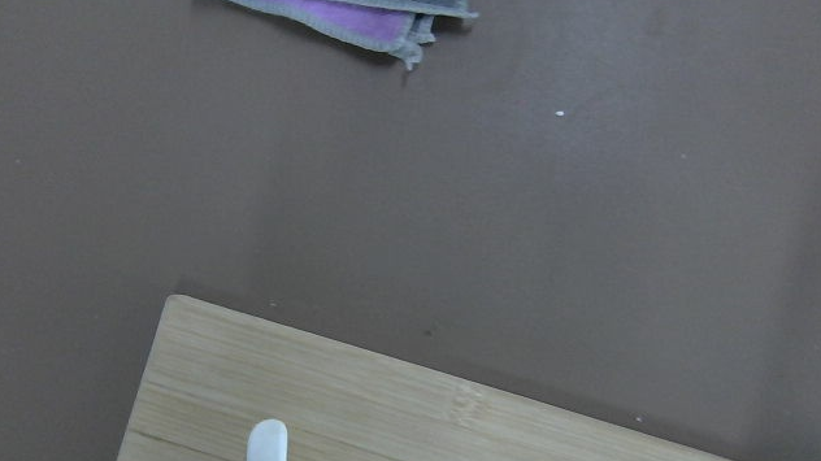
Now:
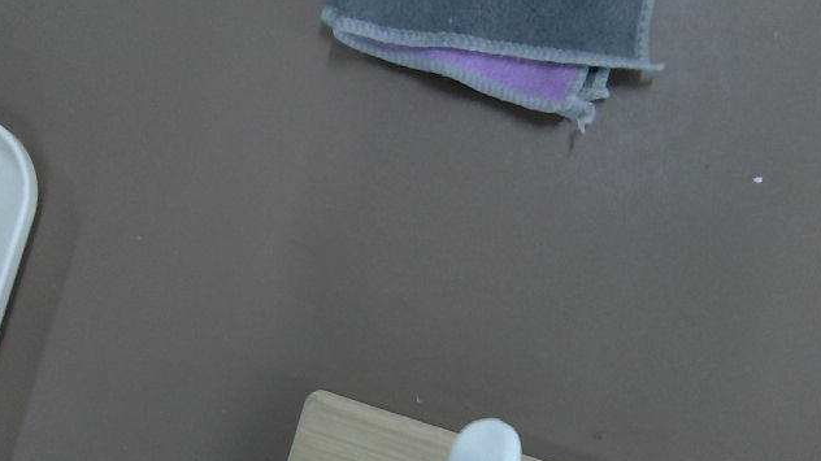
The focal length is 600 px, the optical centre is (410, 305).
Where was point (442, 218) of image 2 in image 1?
[293, 145]
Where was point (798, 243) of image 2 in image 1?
[592, 166]
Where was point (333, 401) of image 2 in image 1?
[190, 301]
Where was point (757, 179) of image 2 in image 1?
[560, 113]
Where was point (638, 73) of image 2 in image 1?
[459, 21]
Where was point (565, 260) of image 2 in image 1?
[400, 181]
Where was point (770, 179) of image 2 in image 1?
[570, 113]
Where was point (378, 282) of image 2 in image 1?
[237, 201]
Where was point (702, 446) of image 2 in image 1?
[514, 338]
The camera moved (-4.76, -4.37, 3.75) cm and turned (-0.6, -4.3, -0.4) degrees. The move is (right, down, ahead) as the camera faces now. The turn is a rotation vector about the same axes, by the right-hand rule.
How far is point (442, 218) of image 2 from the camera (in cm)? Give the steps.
In image 1: (293, 145)
Lens distortion: small
With the camera's turn undone = (293, 145) rotated by (0.6, 4.3, 0.4) degrees = (340, 140)
Disparity in x = 340 − 442 = -102 px
Pixels from centre = 340 − 410 = -70 px
Depth = (focal length × move right − pixels from centre × move ahead) ÷ disparity = (600 × (-4.76) − (-70) × 3.75) ÷ (-102) = (-2856 − (-262.5)) ÷ (-102) = -2593.5 ÷ (-102) = 25.4 cm
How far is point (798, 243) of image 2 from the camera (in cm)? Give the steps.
In image 1: (592, 166)
Lens distortion: small
With the camera's turn undone = (592, 166) rotated by (0.6, 4.3, 0.4) degrees = (644, 157)
Disparity in x = 644 − 798 = -154 px
Pixels from centre = 644 − 410 = 234 px
Depth = (focal length × move right − pixels from centre × move ahead) ÷ disparity = (600 × (-4.76) − 234 × 3.75) ÷ (-154) = (-2856 − 877.5) ÷ (-154) = -3733.5 ÷ (-154) = 24.2 cm
